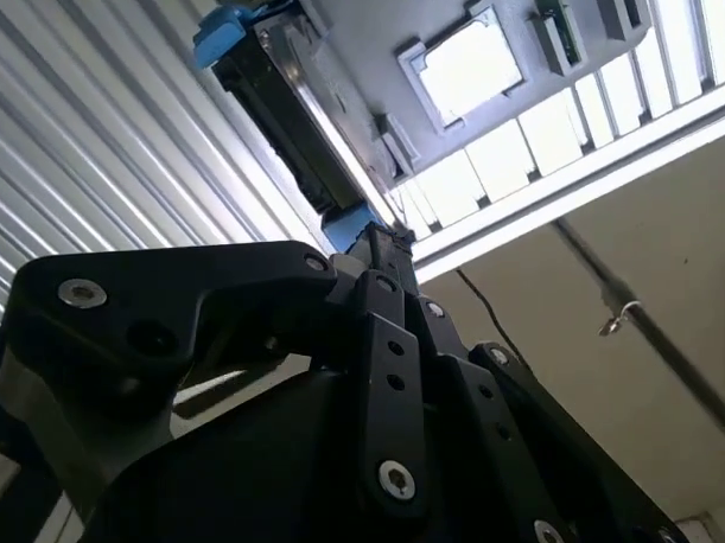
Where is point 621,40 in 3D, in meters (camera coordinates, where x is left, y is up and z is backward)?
(-0.151, 0.135, -0.270)

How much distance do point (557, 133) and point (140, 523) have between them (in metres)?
0.327

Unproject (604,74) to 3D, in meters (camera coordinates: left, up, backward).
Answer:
(-0.153, 0.124, -0.292)

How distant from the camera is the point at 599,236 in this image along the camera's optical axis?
116.2 centimetres

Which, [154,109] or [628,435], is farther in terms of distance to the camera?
[628,435]

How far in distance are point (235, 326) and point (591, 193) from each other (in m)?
0.312

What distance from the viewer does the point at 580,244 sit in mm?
572

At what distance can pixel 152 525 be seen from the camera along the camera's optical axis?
5.3cm

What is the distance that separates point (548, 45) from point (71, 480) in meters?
0.290

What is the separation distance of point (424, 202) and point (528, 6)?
0.137 meters

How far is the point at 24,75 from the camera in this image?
0.290m

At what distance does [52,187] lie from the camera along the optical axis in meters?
0.332

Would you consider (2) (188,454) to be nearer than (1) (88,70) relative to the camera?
Yes

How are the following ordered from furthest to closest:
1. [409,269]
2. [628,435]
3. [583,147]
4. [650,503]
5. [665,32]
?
[628,435]
[583,147]
[665,32]
[409,269]
[650,503]

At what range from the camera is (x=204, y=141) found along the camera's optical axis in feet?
1.034

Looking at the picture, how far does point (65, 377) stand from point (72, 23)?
0.964 feet

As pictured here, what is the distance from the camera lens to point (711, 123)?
31.0cm

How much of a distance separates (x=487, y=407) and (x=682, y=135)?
12.61 inches

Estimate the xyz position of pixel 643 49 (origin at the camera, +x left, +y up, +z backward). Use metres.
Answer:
(-0.173, 0.137, -0.284)

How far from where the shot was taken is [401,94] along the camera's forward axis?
29.1 centimetres

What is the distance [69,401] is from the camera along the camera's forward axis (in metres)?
0.067

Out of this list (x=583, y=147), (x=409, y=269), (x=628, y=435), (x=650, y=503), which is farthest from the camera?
(x=628, y=435)

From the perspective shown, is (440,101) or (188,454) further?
(440,101)
